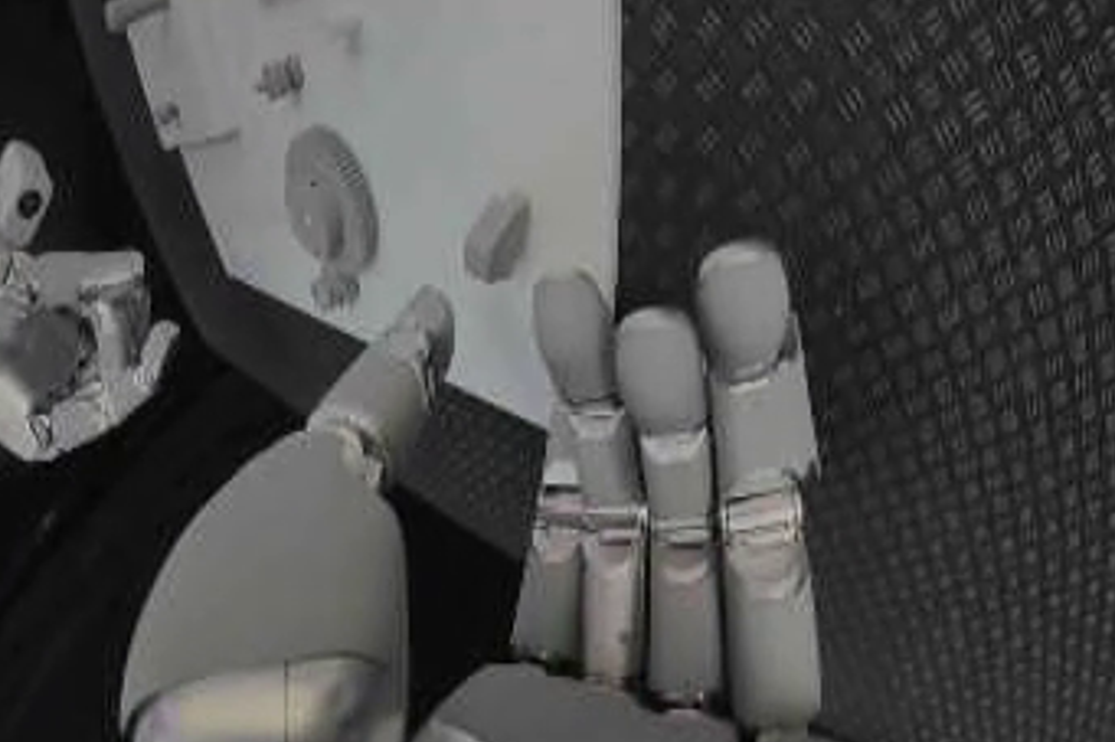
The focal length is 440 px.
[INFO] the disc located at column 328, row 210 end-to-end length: 7.4 cm
